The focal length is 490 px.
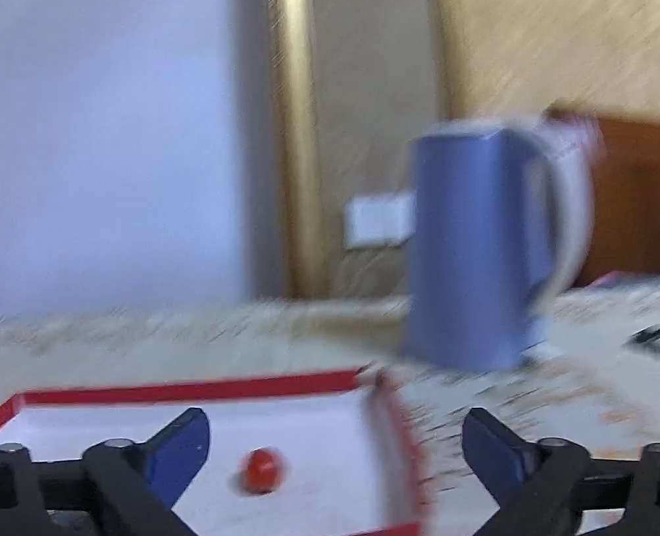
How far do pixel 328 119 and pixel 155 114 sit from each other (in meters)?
0.383

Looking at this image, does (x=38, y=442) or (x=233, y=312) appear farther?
(x=233, y=312)

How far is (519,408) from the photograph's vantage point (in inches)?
14.49

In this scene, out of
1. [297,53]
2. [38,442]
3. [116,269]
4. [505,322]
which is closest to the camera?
[38,442]

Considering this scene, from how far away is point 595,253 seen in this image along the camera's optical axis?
3.382 feet

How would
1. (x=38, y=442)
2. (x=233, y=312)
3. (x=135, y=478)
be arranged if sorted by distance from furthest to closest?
1. (x=233, y=312)
2. (x=38, y=442)
3. (x=135, y=478)

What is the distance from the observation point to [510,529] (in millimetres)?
60

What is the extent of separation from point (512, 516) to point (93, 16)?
4.026ft

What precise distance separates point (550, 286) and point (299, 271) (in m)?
0.644

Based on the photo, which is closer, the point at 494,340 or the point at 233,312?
the point at 494,340

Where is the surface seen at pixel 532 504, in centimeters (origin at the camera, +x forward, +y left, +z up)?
(6.6, -3.2, -3.7)

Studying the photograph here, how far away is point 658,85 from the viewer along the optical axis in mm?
1141

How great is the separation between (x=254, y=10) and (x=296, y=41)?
175 mm

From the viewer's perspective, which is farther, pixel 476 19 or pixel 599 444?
pixel 476 19

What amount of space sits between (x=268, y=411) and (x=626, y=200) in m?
1.070

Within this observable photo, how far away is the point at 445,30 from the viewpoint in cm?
97.8

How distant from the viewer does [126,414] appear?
0.373 m

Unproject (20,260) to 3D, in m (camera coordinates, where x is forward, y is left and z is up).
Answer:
(0.991, 0.726, 0.028)

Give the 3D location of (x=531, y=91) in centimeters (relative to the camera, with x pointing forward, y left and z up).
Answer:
(108.4, -48.9, 43.9)

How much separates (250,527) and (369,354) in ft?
0.981

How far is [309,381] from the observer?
0.385m

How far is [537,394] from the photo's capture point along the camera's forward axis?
0.386 meters

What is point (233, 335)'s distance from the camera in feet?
2.072
